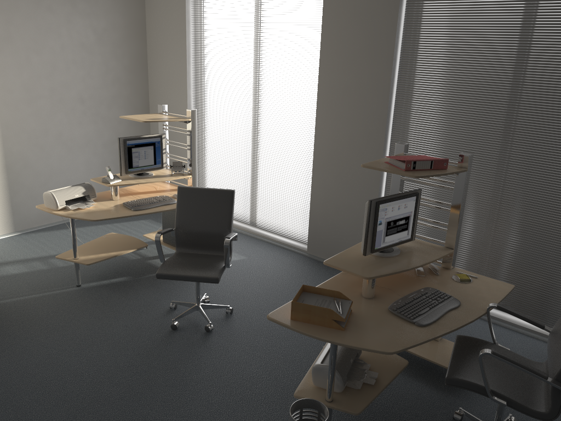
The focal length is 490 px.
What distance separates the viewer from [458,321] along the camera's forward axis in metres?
2.80

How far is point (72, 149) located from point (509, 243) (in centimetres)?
497

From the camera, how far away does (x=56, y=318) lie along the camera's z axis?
4.00m

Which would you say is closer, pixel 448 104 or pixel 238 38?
pixel 448 104

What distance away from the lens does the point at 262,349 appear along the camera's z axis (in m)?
3.71

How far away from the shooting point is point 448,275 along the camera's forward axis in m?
3.39

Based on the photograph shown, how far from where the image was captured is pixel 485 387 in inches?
100

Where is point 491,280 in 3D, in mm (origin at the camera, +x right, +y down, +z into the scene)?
(1448, 480, 3340)

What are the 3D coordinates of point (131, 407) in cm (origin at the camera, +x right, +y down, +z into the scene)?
(-94, 124, 306)

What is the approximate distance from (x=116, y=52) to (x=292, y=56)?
2.40 m

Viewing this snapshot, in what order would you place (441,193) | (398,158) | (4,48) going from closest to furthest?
(398,158) → (441,193) → (4,48)

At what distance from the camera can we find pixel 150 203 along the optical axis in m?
4.57

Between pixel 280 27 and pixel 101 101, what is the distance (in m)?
2.55

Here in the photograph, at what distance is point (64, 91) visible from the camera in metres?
5.74

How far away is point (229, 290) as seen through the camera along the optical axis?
4.59m

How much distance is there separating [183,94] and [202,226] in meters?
2.73

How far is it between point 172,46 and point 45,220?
2664 mm

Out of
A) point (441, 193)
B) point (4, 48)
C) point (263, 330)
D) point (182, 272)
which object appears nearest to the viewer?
point (182, 272)

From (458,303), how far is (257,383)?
144 cm

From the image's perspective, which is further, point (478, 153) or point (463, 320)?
point (478, 153)

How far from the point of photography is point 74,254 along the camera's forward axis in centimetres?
441

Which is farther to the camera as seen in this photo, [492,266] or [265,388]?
[492,266]

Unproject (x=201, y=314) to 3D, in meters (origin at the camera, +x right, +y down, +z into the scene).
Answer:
(-0.65, 0.86, 4.01)
